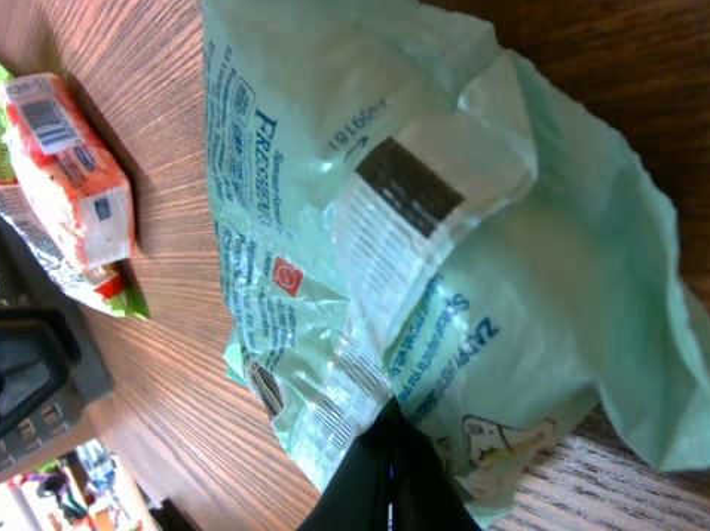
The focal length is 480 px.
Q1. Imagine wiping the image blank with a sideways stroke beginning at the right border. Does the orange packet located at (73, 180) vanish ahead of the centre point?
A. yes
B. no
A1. B

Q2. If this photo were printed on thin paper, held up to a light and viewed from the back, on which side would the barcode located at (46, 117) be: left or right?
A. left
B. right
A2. B

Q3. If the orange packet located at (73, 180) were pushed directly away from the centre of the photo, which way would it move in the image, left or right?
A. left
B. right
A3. A

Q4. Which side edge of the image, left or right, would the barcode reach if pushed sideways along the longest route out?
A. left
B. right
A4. B

